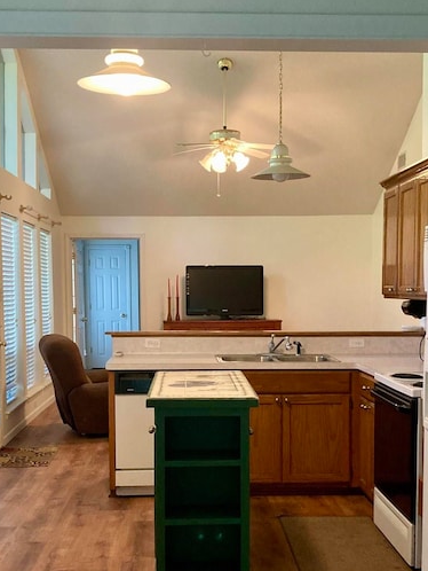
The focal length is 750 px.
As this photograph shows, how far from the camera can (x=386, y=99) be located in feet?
27.4

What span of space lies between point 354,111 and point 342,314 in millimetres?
2949

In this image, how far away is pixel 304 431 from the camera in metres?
4.96

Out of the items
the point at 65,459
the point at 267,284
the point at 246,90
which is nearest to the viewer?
the point at 65,459

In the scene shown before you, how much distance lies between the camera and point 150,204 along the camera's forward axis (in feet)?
33.2

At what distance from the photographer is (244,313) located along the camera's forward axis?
10.1m

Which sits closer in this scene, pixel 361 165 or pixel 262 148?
pixel 262 148

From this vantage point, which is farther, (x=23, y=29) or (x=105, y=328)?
(x=105, y=328)

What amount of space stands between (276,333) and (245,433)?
2270mm

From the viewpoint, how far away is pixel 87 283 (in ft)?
34.9

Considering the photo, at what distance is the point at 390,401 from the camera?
3.92 meters

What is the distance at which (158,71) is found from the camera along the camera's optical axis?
26.3ft

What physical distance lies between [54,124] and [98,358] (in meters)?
3.45

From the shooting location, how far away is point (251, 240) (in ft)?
33.8

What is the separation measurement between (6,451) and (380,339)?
3.35m

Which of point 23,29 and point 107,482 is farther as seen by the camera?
point 107,482

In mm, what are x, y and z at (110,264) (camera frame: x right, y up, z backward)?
(-1459, 288, -10631)

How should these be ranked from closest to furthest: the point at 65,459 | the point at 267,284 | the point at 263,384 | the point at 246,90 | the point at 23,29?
the point at 23,29, the point at 263,384, the point at 65,459, the point at 246,90, the point at 267,284

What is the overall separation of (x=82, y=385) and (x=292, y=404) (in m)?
2.66

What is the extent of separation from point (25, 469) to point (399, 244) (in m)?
3.31

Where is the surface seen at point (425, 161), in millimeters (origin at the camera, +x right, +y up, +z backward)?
(1314, 767, -4711)

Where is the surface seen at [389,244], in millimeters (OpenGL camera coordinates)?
(1289, 293, -5504)

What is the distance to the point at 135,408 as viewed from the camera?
4.99 metres
